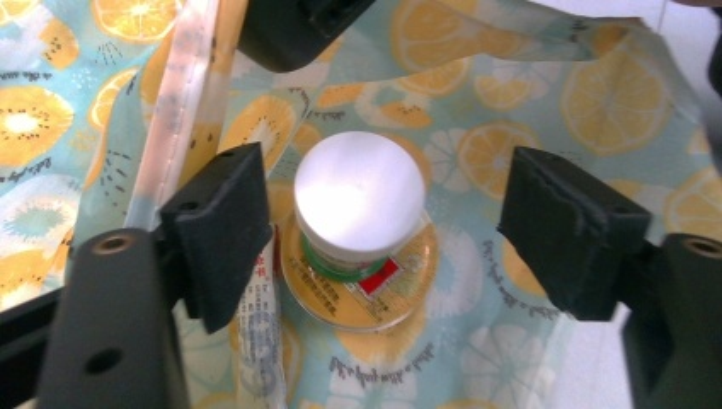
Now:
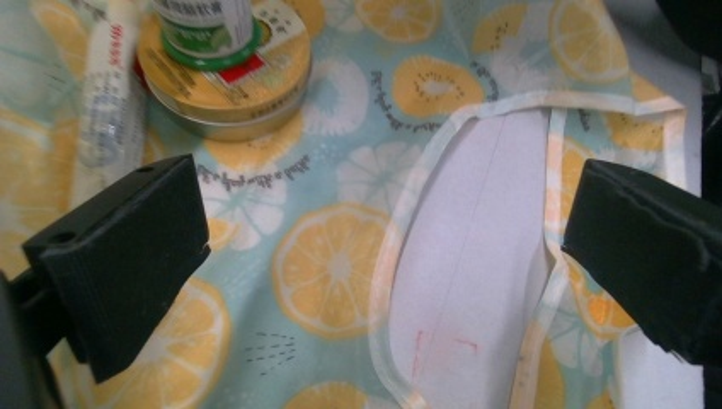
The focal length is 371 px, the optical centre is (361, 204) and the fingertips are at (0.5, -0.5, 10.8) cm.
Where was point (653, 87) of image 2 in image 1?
out of view
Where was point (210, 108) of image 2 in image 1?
[355, 325]
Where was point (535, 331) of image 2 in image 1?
out of view
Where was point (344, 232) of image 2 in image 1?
out of view
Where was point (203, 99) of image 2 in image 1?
[348, 316]
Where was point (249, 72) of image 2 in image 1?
[385, 279]
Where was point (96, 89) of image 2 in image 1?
[250, 307]
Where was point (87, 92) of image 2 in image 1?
[243, 312]
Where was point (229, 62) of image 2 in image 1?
[366, 271]
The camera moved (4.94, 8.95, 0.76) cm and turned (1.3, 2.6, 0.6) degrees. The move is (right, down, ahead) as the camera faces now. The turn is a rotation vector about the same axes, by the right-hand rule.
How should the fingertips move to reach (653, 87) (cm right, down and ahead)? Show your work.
Match in image 1: out of view, so can't triangulate
Depth ≈ 17.8 cm
Right of the camera ≈ 14.2 cm
Down from the camera ≈ -5.7 cm
Offset = (right, down, depth) - fingertips = (14.2, -5.7, 17.8) - (0.5, -0.5, 10.8) = (13.7, -5.2, 7.0) cm
Between the fingers? no
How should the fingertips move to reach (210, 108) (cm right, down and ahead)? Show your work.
Match in image 1: (355, 325)
Lens distortion: small
Without the rotation = (355, 325) rotated by (-1.3, -2.6, -0.6) degrees = (339, 335)
Disparity in y = 335 - 108 = 227 px
Pixels from centre = 335 - 204 = 131 px
Depth = (focal length · move down - pixels from centre · move ahead) / disparity = (371 · 8.95 - 131 · 0.76) / 227 = (3320.45 - 99.56) / 227 = 3220.89 / 227 = 14.2 cm
Right of the camera = (x - centre x) · depth / focal length = (210 - 361) · 14.2 / 371 = -5.8 cm
Down from the camera = (y - centre y) · depth / focal length = (108 - 204) · 14.2 / 371 = -3.7 cm
Offset = (right, down, depth) - fingertips = (-5.8, -3.7, 14.2) - (0.5, -0.5, 10.8) = (-6.3, -3.2, 3.4) cm
Between the fingers? no
